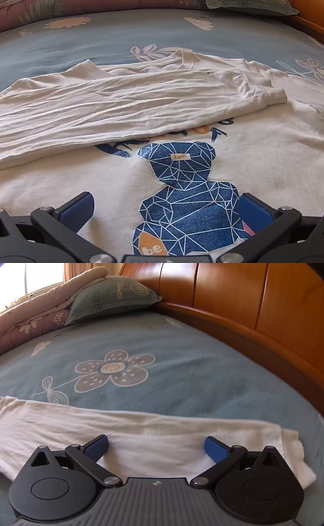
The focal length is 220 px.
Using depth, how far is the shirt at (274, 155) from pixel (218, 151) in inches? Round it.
2 inches
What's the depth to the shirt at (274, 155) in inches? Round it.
8 inches
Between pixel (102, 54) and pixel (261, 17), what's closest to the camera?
Pixel (102, 54)
